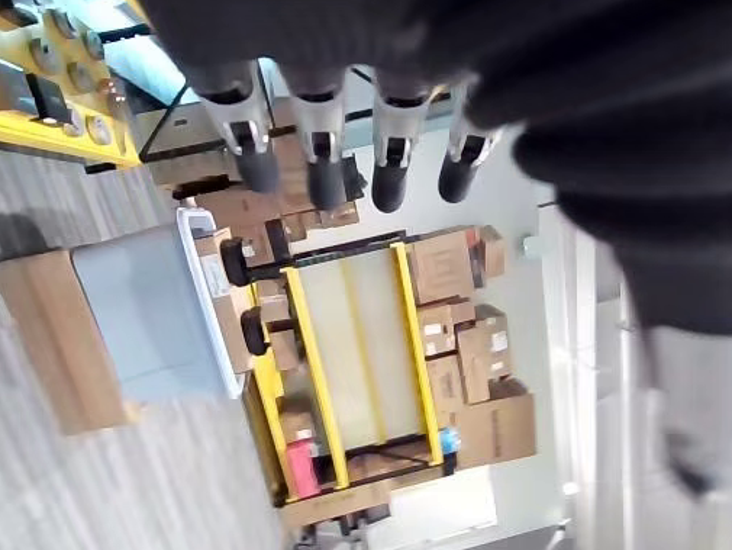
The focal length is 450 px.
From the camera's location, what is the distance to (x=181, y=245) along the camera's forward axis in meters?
1.061

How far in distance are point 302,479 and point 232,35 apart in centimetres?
307.1

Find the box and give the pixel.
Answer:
(150, 319)

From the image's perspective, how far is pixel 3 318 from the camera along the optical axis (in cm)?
99.4

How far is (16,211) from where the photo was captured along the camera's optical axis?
112.5 cm

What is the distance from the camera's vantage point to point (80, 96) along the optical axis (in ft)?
3.997

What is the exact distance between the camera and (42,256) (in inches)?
40.60

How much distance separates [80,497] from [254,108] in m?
1.328

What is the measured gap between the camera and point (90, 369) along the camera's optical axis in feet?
3.544

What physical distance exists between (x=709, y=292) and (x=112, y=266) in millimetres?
1159

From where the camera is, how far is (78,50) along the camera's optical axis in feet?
4.221

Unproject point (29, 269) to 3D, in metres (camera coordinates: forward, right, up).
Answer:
(1.032, -0.776, 0.012)

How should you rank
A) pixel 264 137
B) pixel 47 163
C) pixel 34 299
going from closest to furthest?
pixel 264 137
pixel 34 299
pixel 47 163

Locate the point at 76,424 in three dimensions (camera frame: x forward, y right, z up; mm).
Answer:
(1087, -728, -376)

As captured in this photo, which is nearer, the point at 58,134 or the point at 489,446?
the point at 58,134

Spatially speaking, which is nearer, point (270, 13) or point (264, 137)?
point (270, 13)

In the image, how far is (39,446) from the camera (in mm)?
990

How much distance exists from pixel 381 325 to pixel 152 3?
3074 mm
